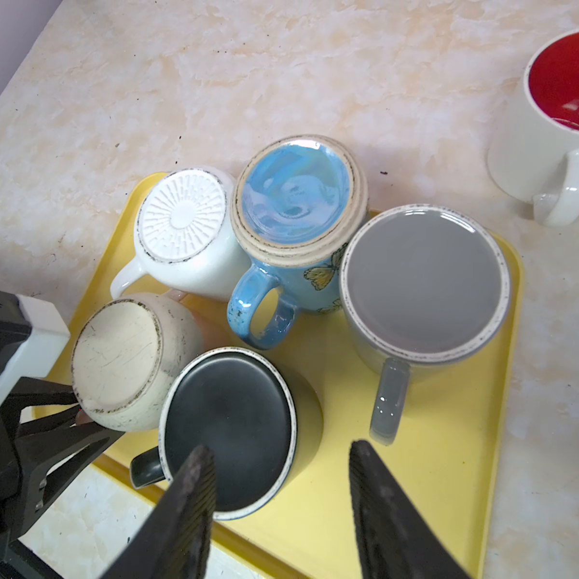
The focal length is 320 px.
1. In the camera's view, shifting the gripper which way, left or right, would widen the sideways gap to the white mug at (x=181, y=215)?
right
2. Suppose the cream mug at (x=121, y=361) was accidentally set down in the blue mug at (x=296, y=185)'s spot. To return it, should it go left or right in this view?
left
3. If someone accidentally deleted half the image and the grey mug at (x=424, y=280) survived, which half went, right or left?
left
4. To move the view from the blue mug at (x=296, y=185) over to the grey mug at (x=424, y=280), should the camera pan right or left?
right
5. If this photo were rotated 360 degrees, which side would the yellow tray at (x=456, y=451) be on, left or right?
right
